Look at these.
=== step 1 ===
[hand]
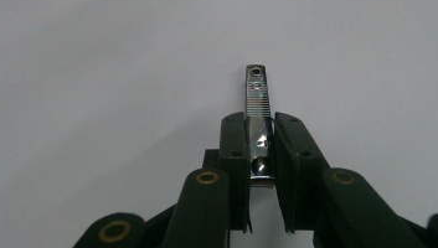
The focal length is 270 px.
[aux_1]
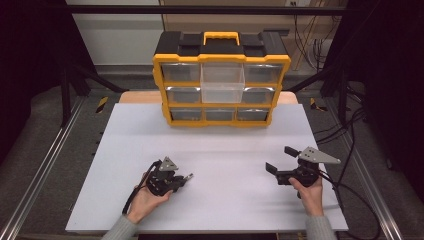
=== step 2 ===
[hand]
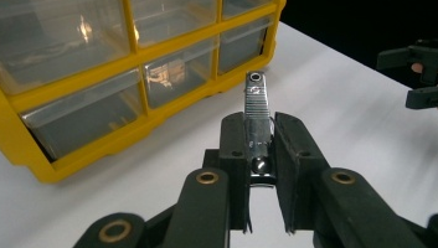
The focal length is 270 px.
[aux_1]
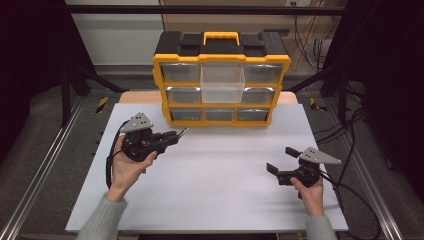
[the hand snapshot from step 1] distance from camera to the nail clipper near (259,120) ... 3.8 in
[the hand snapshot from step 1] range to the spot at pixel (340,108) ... 5.2 in
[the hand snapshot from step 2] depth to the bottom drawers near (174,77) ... 14.2 in
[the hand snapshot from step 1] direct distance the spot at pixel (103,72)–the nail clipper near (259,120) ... 3.3 in
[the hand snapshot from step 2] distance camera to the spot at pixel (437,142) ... 15.9 in
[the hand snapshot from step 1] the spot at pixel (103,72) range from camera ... 5.2 in
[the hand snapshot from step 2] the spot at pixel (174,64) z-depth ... 12.9 in
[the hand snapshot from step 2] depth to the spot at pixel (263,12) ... 15.8 in
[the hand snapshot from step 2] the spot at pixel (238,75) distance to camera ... 17.5 in
